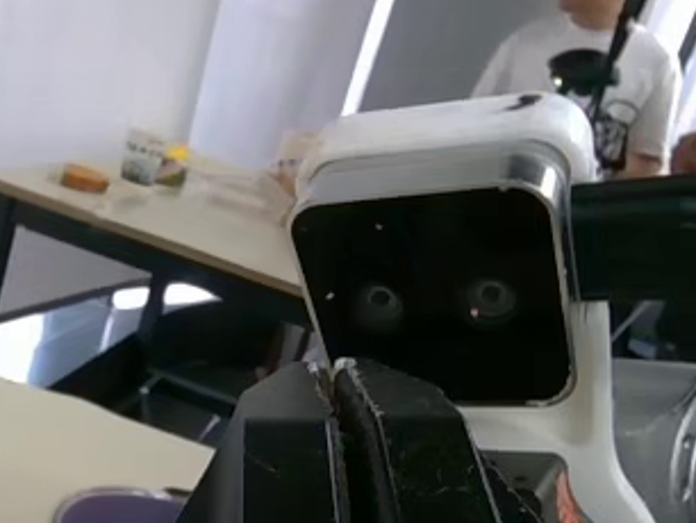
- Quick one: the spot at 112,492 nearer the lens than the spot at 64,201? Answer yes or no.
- Yes
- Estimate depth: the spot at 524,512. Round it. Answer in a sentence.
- The photo places the spot at 524,512 at a depth of 0.07 metres.
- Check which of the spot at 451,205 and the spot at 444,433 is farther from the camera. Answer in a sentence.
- Seen from the camera, of the spot at 451,205 and the spot at 444,433 the further one is the spot at 451,205.
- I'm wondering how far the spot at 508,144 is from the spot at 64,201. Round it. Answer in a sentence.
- Taking depth into account, the spot at 64,201 and the spot at 508,144 are 1.25 metres apart.
